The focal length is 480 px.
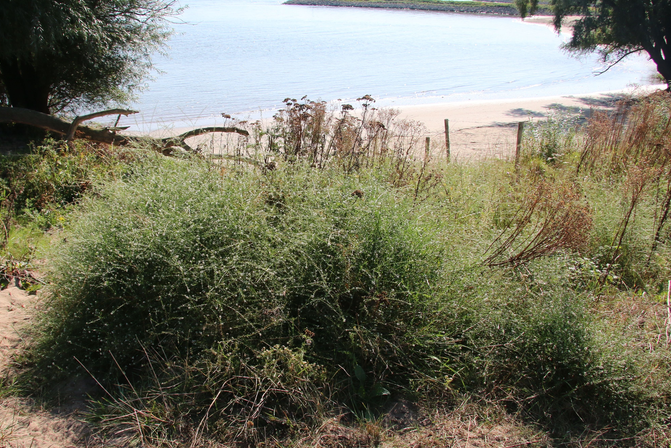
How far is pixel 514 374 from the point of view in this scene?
3.19m

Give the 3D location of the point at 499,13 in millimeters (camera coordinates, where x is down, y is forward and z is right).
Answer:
(-30418, 68549, 23711)

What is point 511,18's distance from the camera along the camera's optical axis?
215 ft

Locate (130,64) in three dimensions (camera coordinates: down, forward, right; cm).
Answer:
(-305, 911, -392)

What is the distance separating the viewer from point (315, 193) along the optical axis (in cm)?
394

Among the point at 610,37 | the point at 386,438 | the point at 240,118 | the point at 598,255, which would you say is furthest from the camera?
the point at 610,37

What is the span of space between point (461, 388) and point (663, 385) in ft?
4.05

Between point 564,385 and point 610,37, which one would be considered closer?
point 564,385

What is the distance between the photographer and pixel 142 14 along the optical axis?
8.80 metres

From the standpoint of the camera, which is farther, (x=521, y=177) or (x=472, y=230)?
(x=521, y=177)

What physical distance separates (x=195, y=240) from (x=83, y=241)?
82cm

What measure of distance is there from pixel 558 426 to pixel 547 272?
50.8 inches

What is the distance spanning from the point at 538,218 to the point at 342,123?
8.01ft

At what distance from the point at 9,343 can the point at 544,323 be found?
12.8ft

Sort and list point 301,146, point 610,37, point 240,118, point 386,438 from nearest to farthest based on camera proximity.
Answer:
point 386,438 < point 301,146 < point 240,118 < point 610,37

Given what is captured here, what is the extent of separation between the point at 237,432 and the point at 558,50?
140ft

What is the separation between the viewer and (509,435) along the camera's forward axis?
9.40 ft

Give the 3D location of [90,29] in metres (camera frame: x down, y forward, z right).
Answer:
(-3.21, 7.86, -4.03)

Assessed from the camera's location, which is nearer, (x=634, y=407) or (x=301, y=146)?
(x=634, y=407)

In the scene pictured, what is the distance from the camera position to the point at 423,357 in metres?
3.29

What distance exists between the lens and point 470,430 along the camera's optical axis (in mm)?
2886

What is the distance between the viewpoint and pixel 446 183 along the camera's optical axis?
602 cm

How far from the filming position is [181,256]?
3259mm
